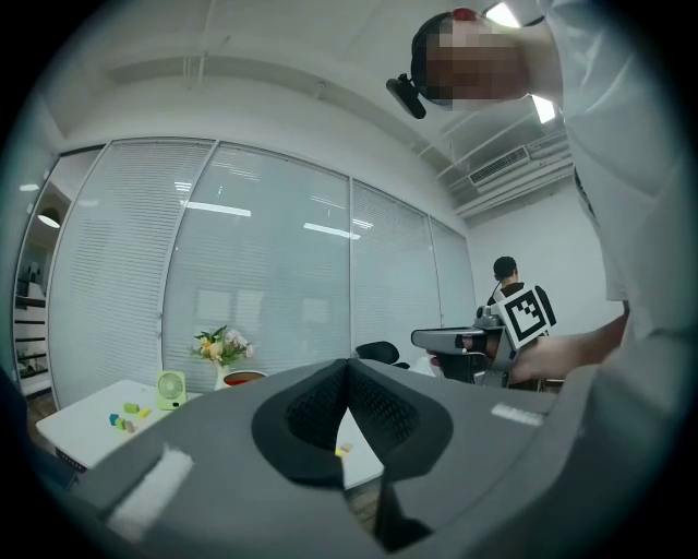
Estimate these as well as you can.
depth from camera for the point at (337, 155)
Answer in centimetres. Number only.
131.9
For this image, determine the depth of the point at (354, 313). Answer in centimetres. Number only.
110.1
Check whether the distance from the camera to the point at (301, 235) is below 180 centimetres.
yes
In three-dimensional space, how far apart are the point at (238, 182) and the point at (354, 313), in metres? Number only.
1.175
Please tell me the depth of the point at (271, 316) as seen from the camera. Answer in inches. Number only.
33.5
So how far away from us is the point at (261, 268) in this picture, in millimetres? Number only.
867
